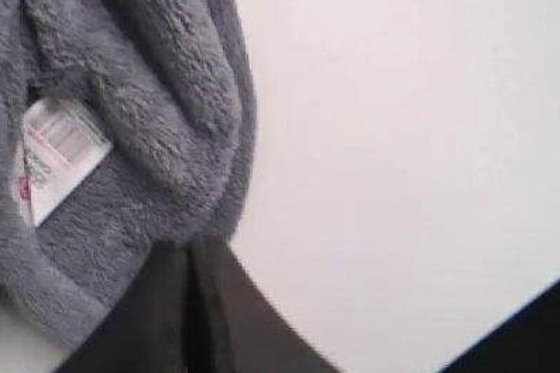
If you want to line up with the white label tag at pixel [55, 156], is it a left or a right move?
=> left
how far in front of the tool tip is the white label tag at pixel [55, 156], along the approach
Report lengths in inches.
=> 4.6 inches
